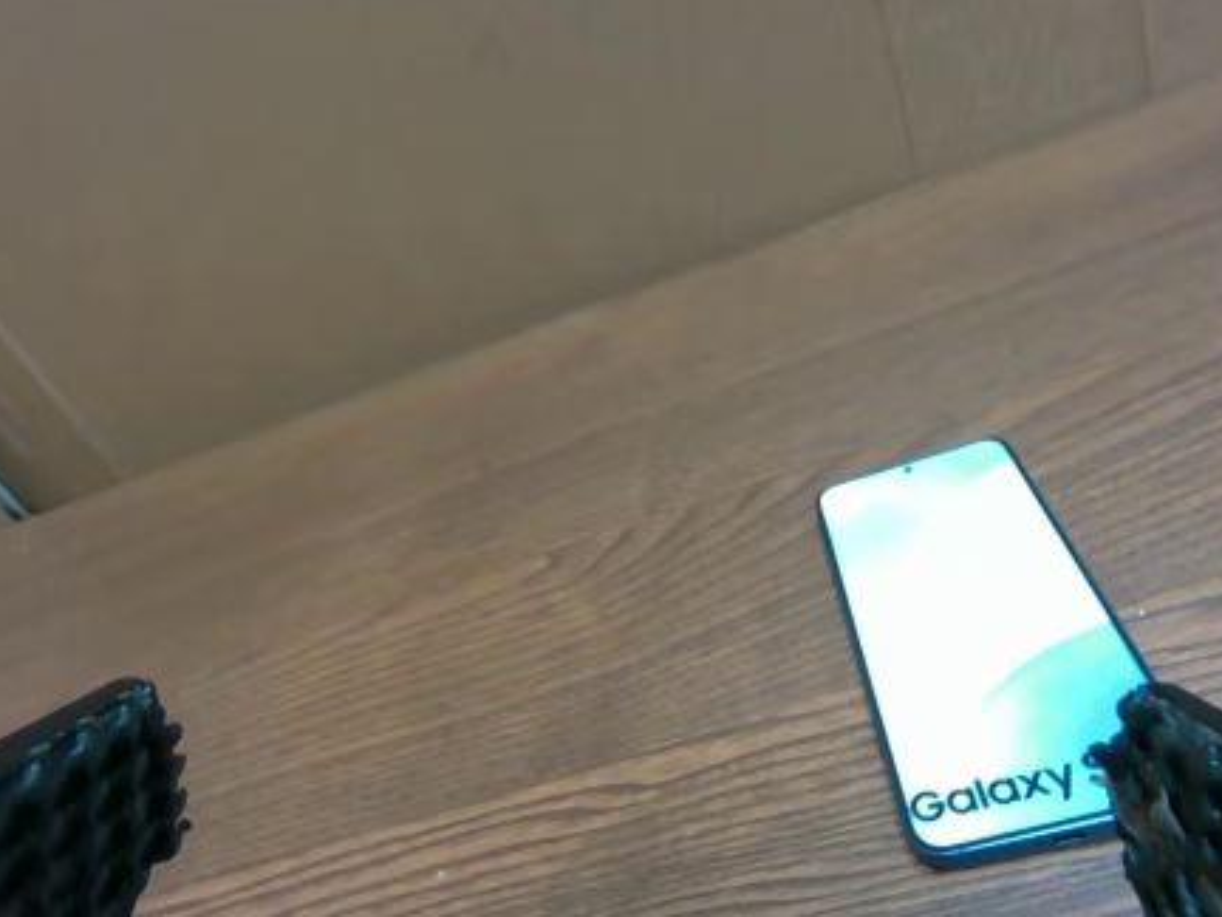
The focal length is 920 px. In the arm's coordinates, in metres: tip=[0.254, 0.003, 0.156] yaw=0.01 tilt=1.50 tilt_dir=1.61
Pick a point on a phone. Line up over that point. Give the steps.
Phone: pixel (999, 660)
Spot straight below the gripper: below the picture
Offset right in the picture ≈ 0.061 m
Offset up in the picture ≈ 0.130 m
Picture right, in the arm's axes = (cos(yaw), sin(yaw)) = (cos(0.01), sin(0.01)) = (1.000, 0.010)
Picture up, in the arm's axes = (-sin(yaw), cos(yaw)) = (-0.010, 1.000)
Move = offset right × picture right + offset up × picture up = 0.061 × (1.000, 0.010) + 0.130 × (-0.010, 1.000) = (0.060, 0.131) m
Target = tip + move = (0.254, 0.003) + (0.060, 0.131) = (0.314, 0.134) m
Length of the move = √(0.060² + 0.131²) = 0.144 m
Already lined up (within 0.02 m)? 0.144 ≥ 0.02, so no
